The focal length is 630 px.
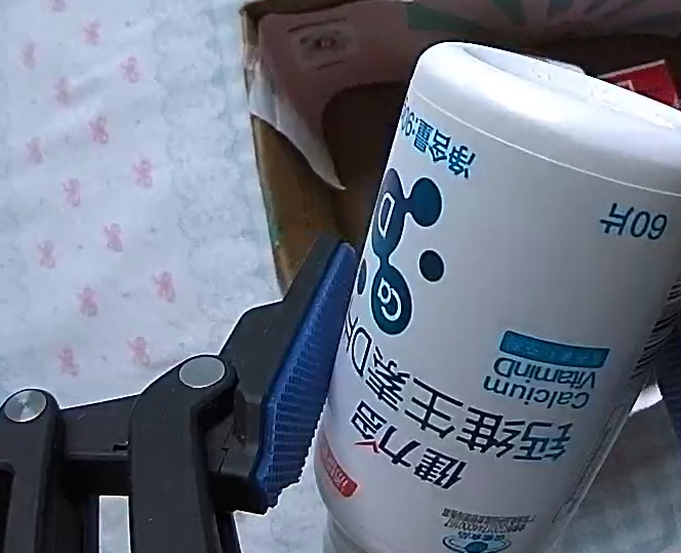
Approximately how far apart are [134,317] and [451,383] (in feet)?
0.906

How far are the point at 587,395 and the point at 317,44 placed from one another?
8.59 inches

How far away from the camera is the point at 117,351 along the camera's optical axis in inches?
12.77

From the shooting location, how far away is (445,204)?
7.2cm

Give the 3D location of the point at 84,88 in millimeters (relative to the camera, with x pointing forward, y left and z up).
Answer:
(332, 151, 95)

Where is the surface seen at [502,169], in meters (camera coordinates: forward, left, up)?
(0.065, -0.017, 0.011)

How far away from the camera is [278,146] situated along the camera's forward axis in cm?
23.5

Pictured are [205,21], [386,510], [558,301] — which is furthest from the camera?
[205,21]

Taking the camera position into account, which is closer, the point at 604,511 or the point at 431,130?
the point at 431,130

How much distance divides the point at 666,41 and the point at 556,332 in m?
0.293

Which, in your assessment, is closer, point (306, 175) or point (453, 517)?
point (453, 517)

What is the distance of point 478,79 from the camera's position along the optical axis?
0.213ft

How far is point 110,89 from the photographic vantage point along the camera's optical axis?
0.330 metres

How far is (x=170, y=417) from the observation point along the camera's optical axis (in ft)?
0.253

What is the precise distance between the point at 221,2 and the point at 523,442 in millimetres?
312

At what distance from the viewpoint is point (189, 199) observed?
322 mm

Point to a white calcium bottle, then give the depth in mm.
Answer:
(528, 285), 67 mm

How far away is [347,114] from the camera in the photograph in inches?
12.03
